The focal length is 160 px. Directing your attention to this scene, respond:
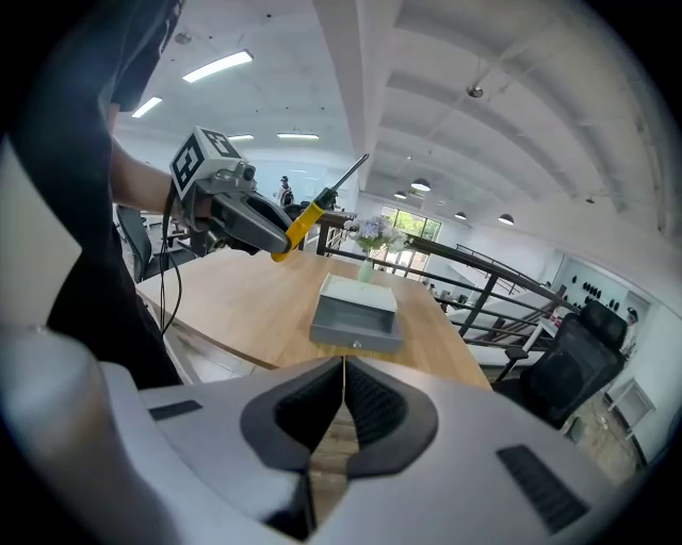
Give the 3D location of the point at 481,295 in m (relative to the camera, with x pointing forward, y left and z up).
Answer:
(1.111, -1.171, -0.177)

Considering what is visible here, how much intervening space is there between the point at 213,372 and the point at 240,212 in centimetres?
123.4

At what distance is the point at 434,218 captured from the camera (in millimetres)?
5799

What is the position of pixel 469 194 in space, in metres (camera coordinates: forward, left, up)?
(4.546, -4.546, 2.887)

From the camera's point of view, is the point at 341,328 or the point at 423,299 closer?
the point at 341,328

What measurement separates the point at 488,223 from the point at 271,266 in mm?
7467

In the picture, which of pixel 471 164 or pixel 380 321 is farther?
pixel 471 164

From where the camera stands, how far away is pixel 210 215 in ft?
0.501

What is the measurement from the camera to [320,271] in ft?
2.627

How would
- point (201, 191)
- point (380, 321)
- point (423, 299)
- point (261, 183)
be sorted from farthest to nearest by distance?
point (261, 183) → point (423, 299) → point (380, 321) → point (201, 191)

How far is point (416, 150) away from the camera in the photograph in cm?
354.1

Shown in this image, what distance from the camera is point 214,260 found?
0.649 meters

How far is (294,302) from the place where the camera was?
0.523 m

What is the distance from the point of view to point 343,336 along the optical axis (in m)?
0.375

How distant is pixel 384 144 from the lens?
365.8 cm

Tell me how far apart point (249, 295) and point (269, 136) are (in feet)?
18.894

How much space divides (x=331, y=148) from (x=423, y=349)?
17.995 ft
